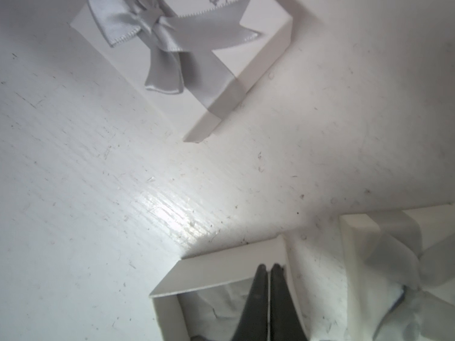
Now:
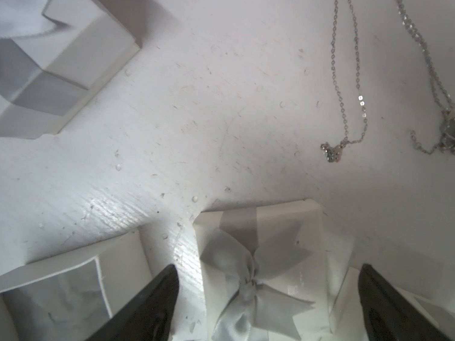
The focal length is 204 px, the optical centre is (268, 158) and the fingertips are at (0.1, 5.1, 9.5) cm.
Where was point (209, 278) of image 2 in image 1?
[370, 283]
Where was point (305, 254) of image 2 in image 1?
out of view
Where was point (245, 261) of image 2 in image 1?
[415, 267]
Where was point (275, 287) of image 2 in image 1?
[438, 296]
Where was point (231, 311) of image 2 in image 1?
[399, 319]
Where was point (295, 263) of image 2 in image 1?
out of view
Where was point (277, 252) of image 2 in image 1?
[443, 259]
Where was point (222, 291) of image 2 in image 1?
[382, 297]
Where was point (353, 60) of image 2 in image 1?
out of view
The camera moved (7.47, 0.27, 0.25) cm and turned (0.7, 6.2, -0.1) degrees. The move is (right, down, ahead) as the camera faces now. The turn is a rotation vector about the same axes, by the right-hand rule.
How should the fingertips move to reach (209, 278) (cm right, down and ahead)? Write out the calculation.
Match in image 1: (370, 283)
Lens distortion: small
Without the rotation = (370, 283) rotated by (-0.7, -6.2, 0.1) degrees = (344, 281)
Shift in x = 344 - 209 = 135 px
Pixels from centre = 344 - 268 = 76 px
Depth = (focal length * move right - pixels from centre * move ahead) / shift = (204 * 7.47 - 76 * 0.25) / 135 = (1523.88 - 19) / 135 = 1504.88 / 135 = 11.1 cm
Right of the camera: about -3.2 cm
Down from the camera: about 6.1 cm
From the fingertips = (right, down, depth) - fingertips = (-3.2, 6.1, 11.1) - (0.1, 5.1, 9.5) = (-3.3, 1.0, 1.6) cm
Between the fingers? maybe
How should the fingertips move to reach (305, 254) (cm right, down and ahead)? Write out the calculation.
Match in image 1: out of view, so can't triangulate
Estimated depth: about 11.8 cm
Right of the camera: about 2.1 cm
Down from the camera: about 5.2 cm
From the fingertips = (right, down, depth) - fingertips = (2.1, 5.2, 11.8) - (0.1, 5.1, 9.5) = (2.0, 0.1, 2.3) cm
Between the fingers? no
